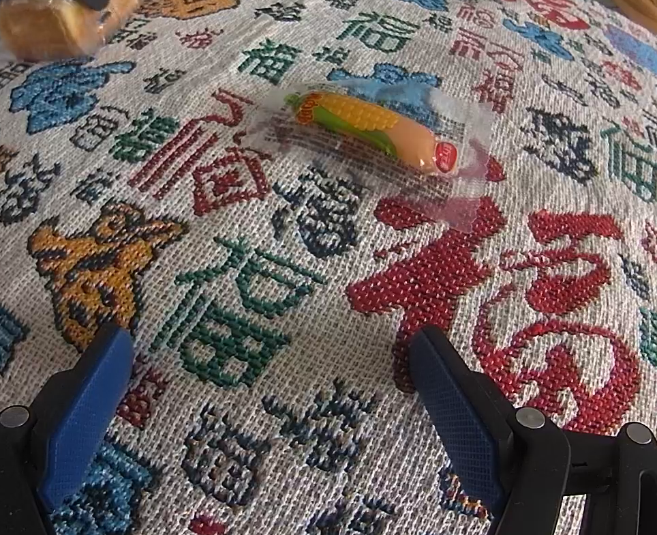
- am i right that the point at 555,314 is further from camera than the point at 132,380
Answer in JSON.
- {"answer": true}
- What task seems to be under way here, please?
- The gripper seems to be moving to pick up a wrapped item from the cloth.
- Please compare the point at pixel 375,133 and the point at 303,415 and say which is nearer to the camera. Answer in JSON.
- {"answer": "point at 303,415"}
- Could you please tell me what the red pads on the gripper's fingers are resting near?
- The pads are blue, not red; they're just above the woven cloth.
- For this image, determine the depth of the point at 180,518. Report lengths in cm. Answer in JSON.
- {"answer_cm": 9.1}
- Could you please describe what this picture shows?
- A gripper with two blue-padded fingers is held over a pale woven cloth covered in colourful characters and animal designs, with a clear-wrapped snack lying ahead and another wrapped item at the top left.
